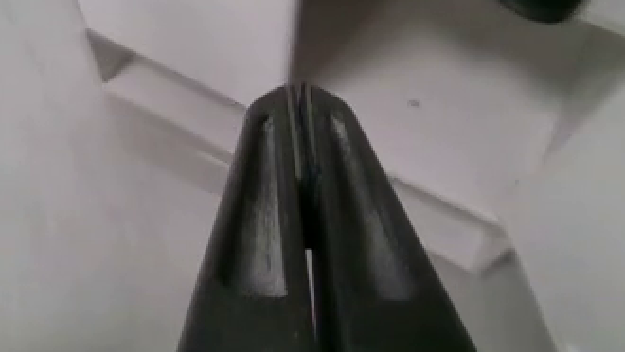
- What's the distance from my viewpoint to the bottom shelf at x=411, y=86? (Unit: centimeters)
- I'd estimate 76.0 cm.
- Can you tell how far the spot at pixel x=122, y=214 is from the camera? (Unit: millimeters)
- The depth is 832 mm.
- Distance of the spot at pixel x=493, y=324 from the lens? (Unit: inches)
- Estimated at 31.6 in.
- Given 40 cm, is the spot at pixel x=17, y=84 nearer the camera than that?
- Nope
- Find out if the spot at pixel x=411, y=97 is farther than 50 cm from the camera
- Yep
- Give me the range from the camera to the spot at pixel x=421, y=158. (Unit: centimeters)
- 71.9 cm, roughly.
